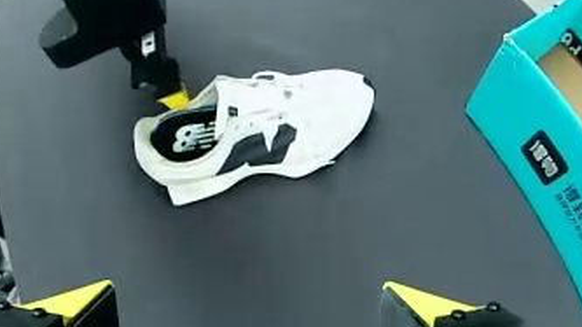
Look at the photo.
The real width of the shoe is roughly 11.4 centimetres.
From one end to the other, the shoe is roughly 28.9 centimetres.
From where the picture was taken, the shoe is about 39.2 centimetres away.
